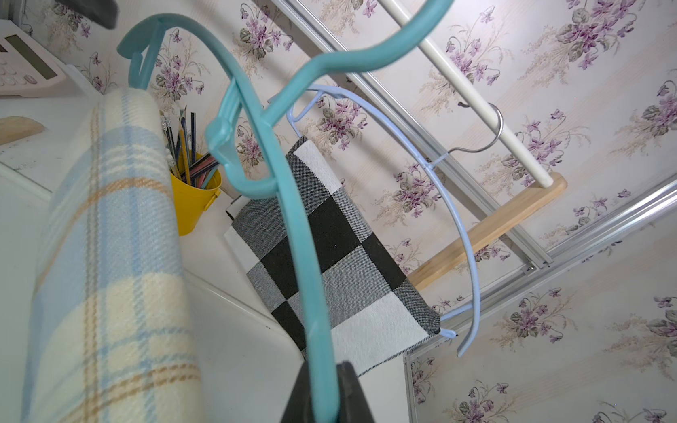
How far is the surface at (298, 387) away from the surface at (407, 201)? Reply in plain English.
Around 0.608 metres, point to point.
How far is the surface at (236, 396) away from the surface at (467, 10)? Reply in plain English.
Around 0.693 metres, point to point.
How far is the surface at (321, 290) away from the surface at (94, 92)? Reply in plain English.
Around 0.740 metres, point to point.
